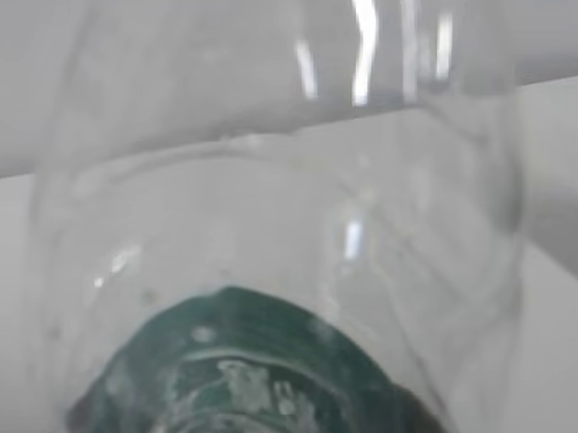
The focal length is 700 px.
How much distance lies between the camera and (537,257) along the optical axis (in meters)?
0.368

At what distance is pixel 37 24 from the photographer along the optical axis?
0.312m

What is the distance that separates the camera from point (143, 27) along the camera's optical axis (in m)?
0.341

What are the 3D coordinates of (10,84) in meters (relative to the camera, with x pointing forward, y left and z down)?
(0.320, 0.129, -0.061)

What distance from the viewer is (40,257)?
0.942 ft

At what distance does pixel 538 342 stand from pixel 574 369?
0.018 meters

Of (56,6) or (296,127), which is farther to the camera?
(296,127)

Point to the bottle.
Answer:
[268,269]

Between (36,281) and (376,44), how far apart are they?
26.5 cm

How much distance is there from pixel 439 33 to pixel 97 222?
0.280 m

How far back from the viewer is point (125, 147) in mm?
354

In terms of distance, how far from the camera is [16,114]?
33.1 cm

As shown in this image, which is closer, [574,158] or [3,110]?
[3,110]

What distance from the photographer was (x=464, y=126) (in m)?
0.465

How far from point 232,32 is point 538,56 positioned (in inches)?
11.53

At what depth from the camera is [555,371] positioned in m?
0.299

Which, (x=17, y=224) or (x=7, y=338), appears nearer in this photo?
(x=7, y=338)

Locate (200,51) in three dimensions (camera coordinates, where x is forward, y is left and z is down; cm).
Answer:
(36.4, 4.6, -8.5)
